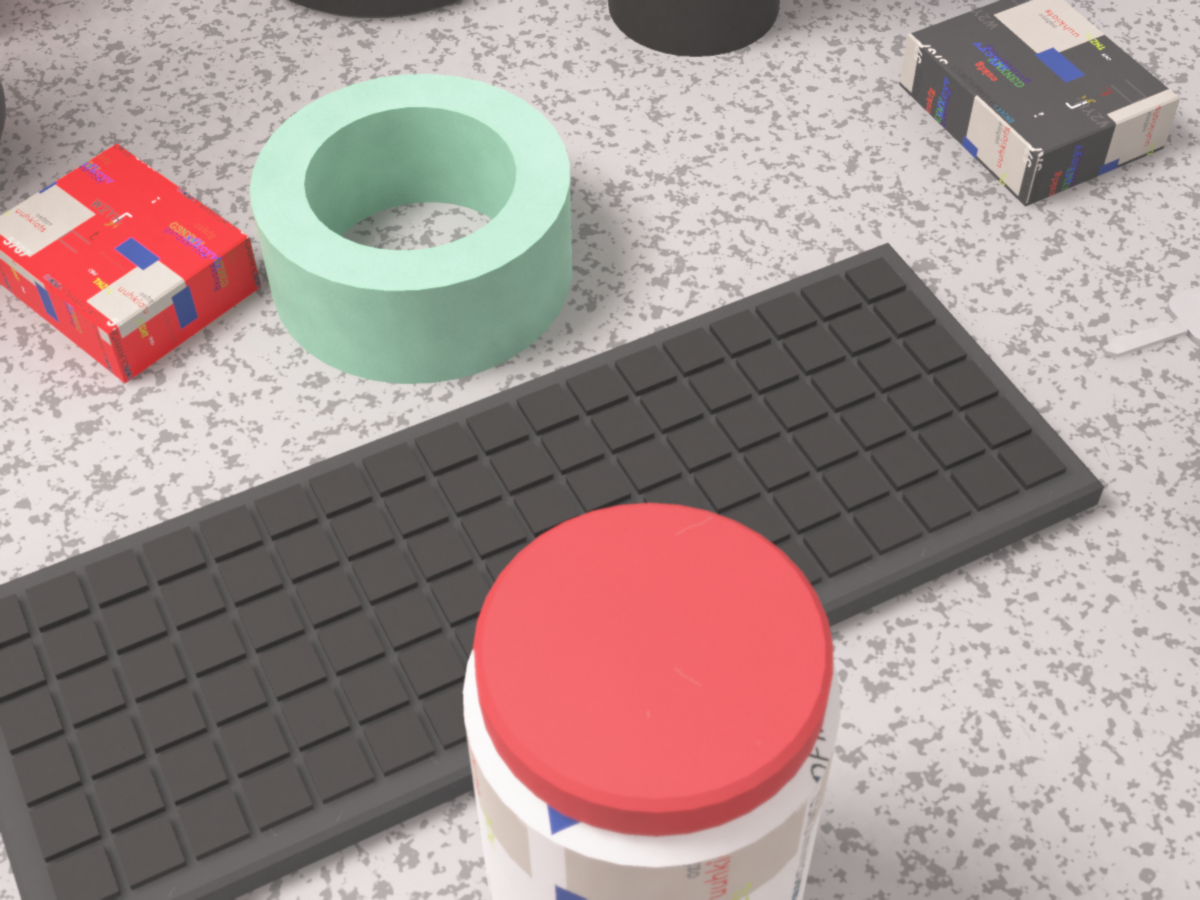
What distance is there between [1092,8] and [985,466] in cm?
28.4

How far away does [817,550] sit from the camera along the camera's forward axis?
52.9 cm

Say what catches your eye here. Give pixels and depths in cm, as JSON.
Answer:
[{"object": "keyboard", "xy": [380, 559], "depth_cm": 52.8}]

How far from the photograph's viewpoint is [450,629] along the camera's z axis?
0.515m

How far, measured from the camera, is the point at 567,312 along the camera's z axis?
0.619 metres

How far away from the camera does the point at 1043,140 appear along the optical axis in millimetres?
636

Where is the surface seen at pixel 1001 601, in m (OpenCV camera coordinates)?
(0.130, 0.049, 0.537)

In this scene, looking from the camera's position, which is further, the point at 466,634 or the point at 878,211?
the point at 878,211

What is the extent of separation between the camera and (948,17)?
72.8 cm

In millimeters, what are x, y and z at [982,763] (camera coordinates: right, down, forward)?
(115, 95, 501)

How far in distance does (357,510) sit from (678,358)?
125 millimetres

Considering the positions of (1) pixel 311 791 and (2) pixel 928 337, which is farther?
(2) pixel 928 337

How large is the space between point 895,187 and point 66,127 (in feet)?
1.116

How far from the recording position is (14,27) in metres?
0.728

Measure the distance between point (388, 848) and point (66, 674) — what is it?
11.3 cm

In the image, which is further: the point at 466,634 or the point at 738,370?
the point at 738,370

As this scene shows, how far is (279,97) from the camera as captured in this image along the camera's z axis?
2.287ft

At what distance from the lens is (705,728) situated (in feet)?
1.113
